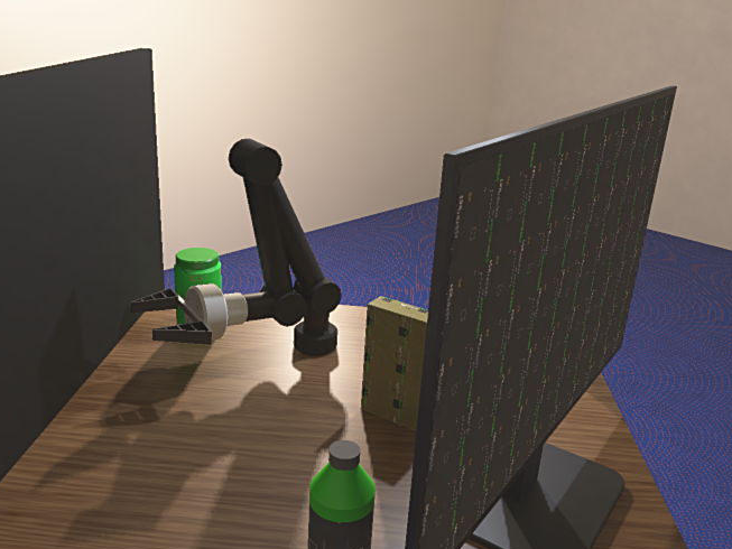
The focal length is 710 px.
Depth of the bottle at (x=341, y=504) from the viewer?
~0.664 m
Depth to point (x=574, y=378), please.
~0.853 m
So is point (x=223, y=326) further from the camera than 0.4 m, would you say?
yep
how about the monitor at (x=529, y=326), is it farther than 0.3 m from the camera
yep
